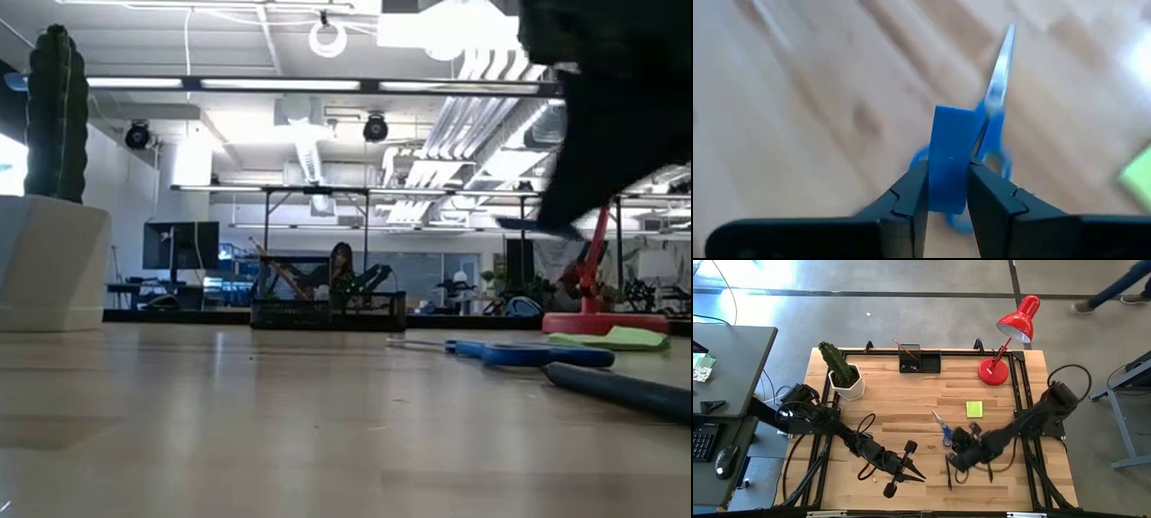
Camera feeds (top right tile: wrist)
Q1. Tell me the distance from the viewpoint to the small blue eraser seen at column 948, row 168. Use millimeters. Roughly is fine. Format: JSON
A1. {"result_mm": 98}

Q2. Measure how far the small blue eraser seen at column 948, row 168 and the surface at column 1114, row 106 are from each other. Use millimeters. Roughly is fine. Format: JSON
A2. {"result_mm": 195}

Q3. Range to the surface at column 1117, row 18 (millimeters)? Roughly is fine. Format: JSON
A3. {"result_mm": 234}

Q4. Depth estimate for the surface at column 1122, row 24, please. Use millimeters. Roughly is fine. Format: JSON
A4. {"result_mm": 232}

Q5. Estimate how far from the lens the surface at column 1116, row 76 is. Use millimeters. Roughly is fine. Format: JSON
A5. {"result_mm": 215}

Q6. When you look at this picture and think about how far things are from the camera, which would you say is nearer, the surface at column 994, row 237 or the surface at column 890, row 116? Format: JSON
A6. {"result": "surface at column 994, row 237"}

